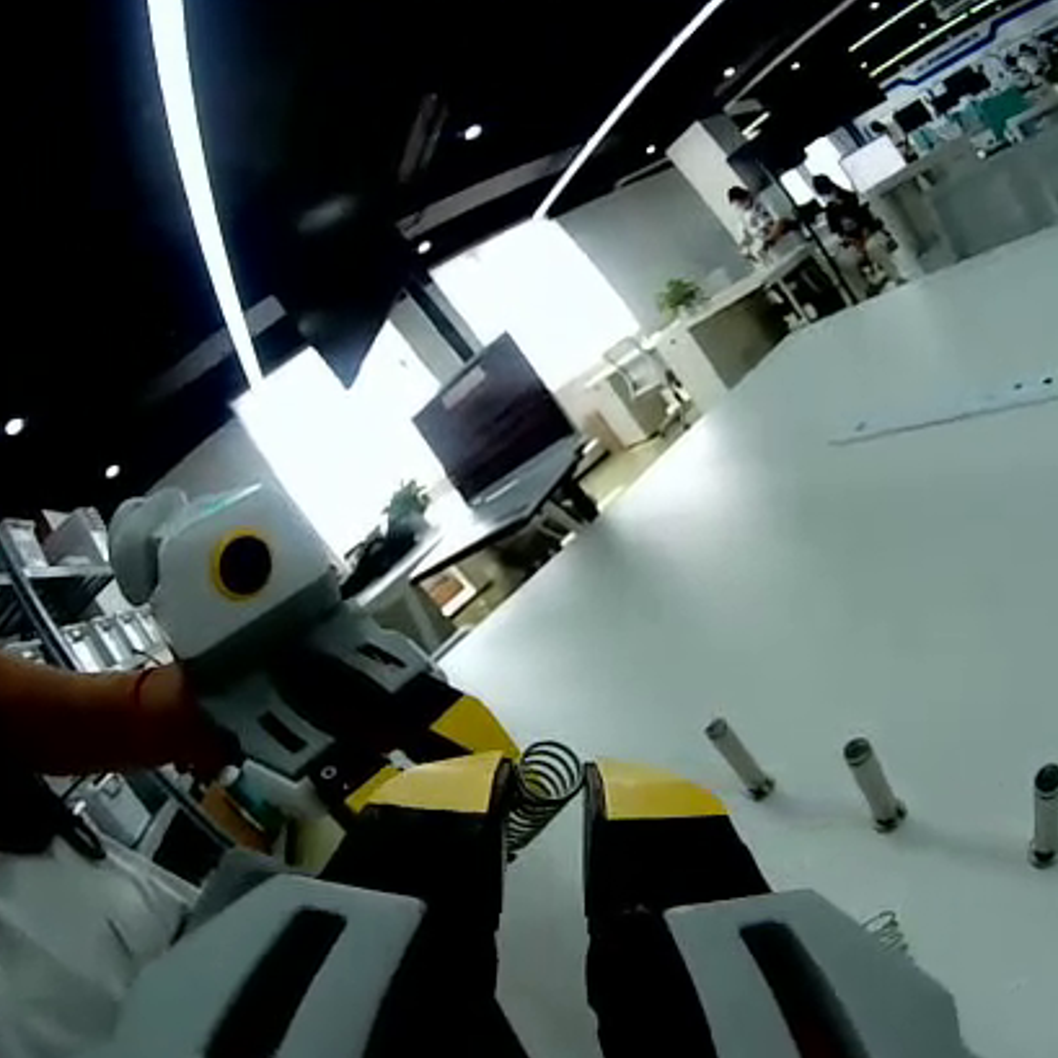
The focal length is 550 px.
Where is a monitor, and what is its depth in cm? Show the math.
Pixel: (495, 417)
Edges: (459, 372), (518, 464)
Size in pixels = √((518 - 459)² + (464 - 372)²) = 109 px
True size ≈ 21.1 cm
Depth = focal length × true size / size in pixels = 550 × 21.1 / 109 = 106.5 cm
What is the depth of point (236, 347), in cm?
325.1
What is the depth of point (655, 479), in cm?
87.7
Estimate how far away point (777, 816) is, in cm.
21.9
